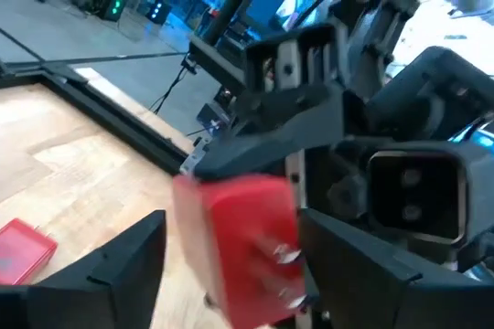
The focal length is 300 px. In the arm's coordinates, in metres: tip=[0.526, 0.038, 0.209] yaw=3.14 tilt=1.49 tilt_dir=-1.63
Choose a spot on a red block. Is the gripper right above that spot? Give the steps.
Red block: pixel (12, 256)
Where the gripper would land: (231, 219)
Offset right in the image ≈ -0.082 m
Offset up in the image ≈ 0.089 m, ignoring height (the point only appears below the landing spot because of the viewpoint)
Image right, in the arm's axes = (cos(yaw), sin(yaw)) = (cos(3.14), sin(3.14)) = (-1.000, 0.002)
Image up, in the arm's axes = (-sin(yaw), cos(yaw)) = (-0.002, -1.000)
Move = offset right · image right + offset up · image up = -0.082 · (-1.000, 0.002) + 0.089 · (-0.002, -1.000) = (0.082, -0.089) m
Goal = tip + move = (0.526, 0.038) + (0.082, -0.089) = (0.608, -0.051) m
Distance to move = √(0.082² + (-0.089)²) = 0.121 m
Lined up (within 0.02 m)? 0.121 ≥ 0.02, so no
